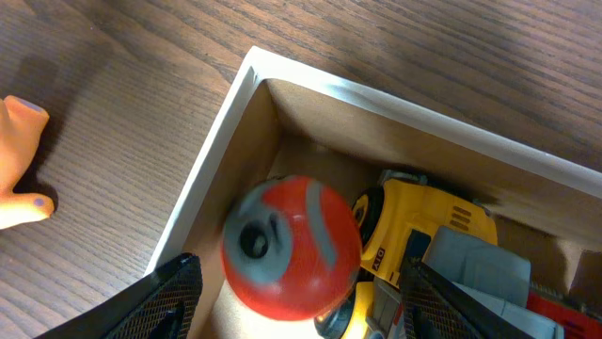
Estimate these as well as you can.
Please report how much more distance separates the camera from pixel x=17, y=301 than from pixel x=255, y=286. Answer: About 3.2 inches
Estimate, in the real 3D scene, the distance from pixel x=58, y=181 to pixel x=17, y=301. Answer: About 3.0 inches
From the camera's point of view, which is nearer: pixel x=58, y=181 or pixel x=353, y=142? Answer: Pixel x=353, y=142
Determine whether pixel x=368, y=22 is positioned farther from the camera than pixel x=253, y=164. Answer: Yes
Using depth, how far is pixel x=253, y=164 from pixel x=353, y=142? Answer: About 1.8 inches
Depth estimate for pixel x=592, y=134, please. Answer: About 7.1 inches
